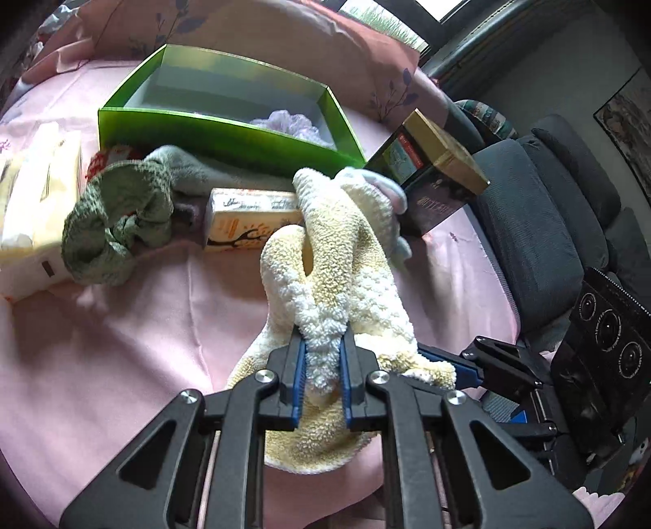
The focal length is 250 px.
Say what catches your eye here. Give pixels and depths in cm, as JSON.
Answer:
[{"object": "black-and-gold carton", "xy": [438, 179], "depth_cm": 25.0}, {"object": "pink bedsheet", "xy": [121, 346], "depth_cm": 11.6}, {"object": "cream-and-yellow waffle-weave towel", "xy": [346, 260], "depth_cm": 12.0}]

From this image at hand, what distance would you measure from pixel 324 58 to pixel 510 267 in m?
0.83

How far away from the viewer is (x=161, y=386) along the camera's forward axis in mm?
120

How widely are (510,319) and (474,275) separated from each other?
205 mm

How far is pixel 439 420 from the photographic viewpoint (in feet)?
0.20

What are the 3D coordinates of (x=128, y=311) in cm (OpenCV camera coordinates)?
(-13.7, 3.1, 13.0)

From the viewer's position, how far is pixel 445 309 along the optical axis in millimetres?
323

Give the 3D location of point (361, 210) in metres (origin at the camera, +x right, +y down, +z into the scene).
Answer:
(0.027, -0.043, 0.187)

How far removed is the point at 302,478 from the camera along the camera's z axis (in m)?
0.13

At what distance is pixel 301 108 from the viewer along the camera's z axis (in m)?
0.35

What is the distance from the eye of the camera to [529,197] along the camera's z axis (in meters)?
0.66

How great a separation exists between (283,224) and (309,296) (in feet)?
0.34

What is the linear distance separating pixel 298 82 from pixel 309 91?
0.03 meters

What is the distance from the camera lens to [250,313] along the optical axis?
18.2 cm

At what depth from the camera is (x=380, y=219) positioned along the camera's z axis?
7.45 inches

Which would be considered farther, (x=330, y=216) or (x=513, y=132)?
(x=513, y=132)

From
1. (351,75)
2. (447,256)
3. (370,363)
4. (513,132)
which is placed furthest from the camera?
(513,132)

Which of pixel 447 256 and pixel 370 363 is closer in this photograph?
pixel 370 363
